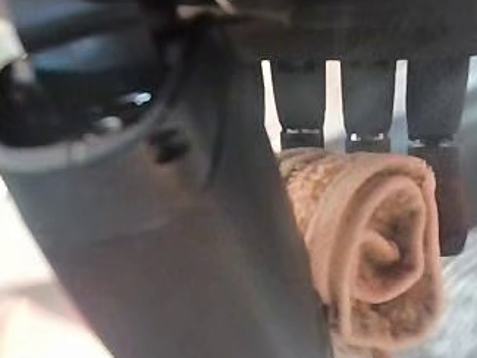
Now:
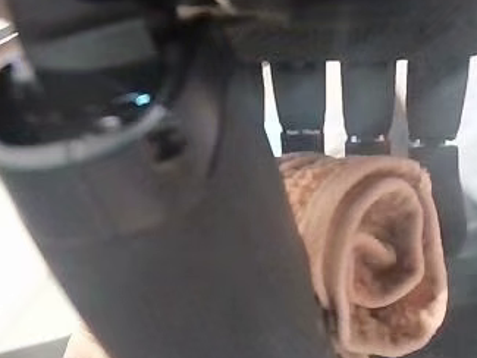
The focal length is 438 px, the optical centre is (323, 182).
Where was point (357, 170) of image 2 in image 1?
moved
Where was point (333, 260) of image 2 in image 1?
moved
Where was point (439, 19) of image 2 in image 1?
on the gripper
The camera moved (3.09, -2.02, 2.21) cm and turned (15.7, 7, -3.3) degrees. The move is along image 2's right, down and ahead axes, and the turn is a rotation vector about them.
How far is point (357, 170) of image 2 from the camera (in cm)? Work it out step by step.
Match in image 1: it moved, so can't triangulate
Depth ~ 8.6 cm
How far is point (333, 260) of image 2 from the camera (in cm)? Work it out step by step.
Match in image 1: it moved, so can't triangulate
Depth ~ 8.2 cm
